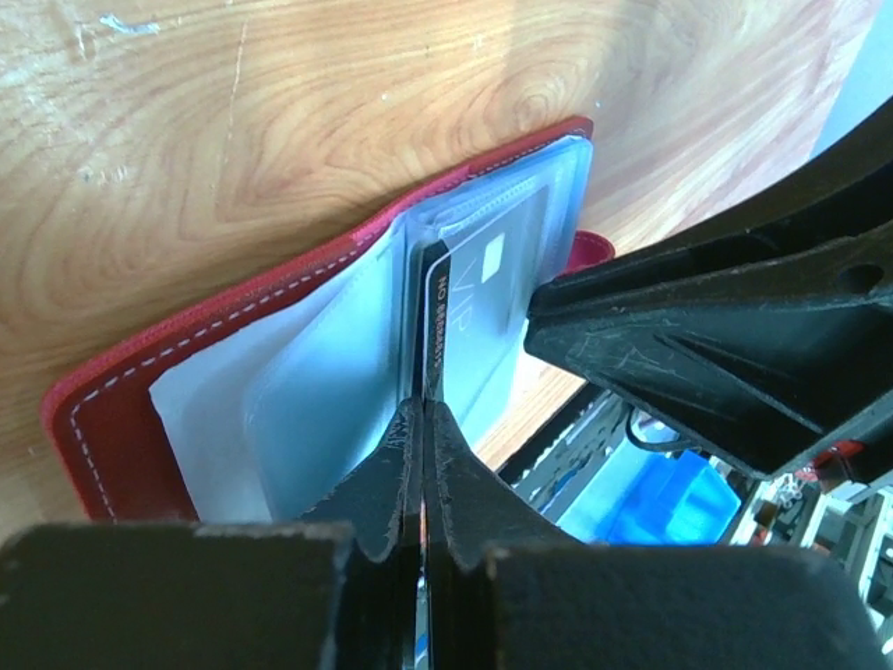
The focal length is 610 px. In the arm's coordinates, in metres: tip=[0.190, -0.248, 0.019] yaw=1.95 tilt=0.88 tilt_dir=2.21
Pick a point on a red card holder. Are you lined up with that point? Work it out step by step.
Red card holder: pixel (99, 418)
Where the gripper would land if lowered vertically: (377, 381)
Error right in the image ≈ -0.064 m
Error up in the image ≈ 0.043 m (as if seen from straight overhead; perspective puts the point's pixel below the landing spot)
Image right, in the arm's axes = (cos(yaw), sin(yaw)) = (cos(1.95), sin(1.95)) = (-0.370, 0.929)
Image up, in the arm's axes = (-sin(yaw), cos(yaw)) = (-0.929, -0.370)
Move = error right × image right + error up × image up = -0.064 × (-0.370, 0.929) + 0.043 × (-0.929, -0.370) = (-0.016, -0.075) m
New position = tip + move = (0.190, -0.248) + (-0.016, -0.075) = (0.174, -0.323) m
Distance to move = √((-0.016)² + (-0.075)²) = 0.077 m
Lined up (within 0.02 m)? 0.077 ≥ 0.02, so no
